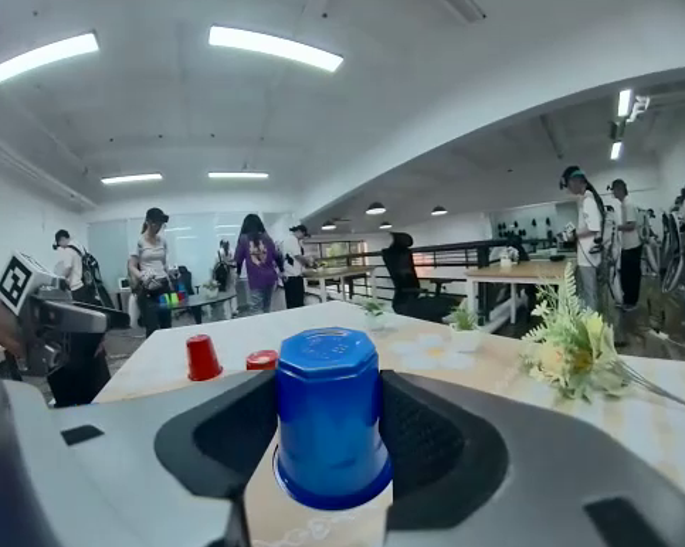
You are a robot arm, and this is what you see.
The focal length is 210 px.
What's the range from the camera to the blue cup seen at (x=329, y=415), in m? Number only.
0.080
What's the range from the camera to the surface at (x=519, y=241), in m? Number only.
2.373
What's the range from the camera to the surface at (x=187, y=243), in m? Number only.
4.190
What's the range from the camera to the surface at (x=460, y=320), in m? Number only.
0.410
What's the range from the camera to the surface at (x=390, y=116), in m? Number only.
2.696
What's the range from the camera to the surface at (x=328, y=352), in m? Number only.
0.095
